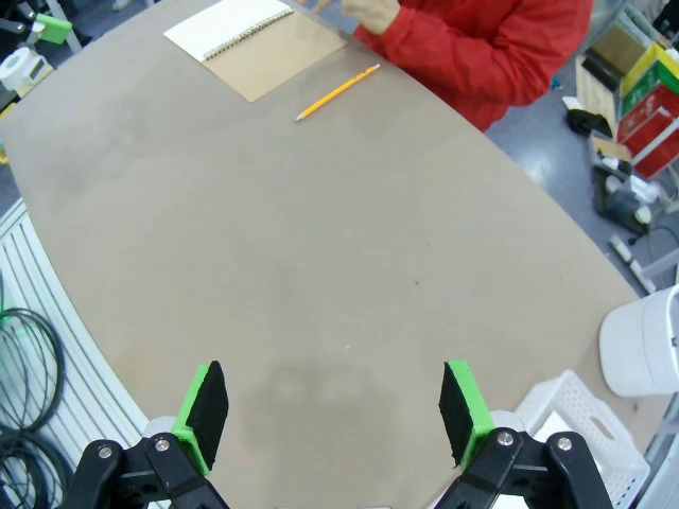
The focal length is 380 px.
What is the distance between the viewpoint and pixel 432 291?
454 millimetres

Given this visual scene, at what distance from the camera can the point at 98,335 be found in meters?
0.407

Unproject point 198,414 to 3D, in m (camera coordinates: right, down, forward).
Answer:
(-0.043, 0.046, 0.107)

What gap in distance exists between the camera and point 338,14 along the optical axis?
1802 mm

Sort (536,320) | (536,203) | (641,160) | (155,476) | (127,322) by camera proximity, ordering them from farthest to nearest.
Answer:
(641,160) > (536,203) > (536,320) > (127,322) > (155,476)

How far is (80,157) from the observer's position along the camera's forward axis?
482mm

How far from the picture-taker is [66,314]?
1.791ft

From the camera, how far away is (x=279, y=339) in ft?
1.392

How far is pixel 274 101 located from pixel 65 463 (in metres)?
0.682

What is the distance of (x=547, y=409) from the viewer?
41.1 centimetres

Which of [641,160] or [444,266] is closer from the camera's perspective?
[444,266]

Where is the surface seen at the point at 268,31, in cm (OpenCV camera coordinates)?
(-12.4, -40.9, 58.1)

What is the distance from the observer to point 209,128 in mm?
507

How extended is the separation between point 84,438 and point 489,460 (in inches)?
25.82

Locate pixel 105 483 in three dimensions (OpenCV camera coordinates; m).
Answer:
(-0.057, 0.053, 0.071)

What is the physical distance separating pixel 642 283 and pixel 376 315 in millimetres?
1722

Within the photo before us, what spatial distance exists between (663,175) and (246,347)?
2.571 m

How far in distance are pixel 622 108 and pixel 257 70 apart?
7.781 ft

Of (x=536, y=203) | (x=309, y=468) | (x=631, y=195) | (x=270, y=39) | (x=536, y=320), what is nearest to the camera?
(x=309, y=468)

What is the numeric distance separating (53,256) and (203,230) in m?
0.232

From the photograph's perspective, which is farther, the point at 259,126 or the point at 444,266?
the point at 259,126

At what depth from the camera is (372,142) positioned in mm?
516
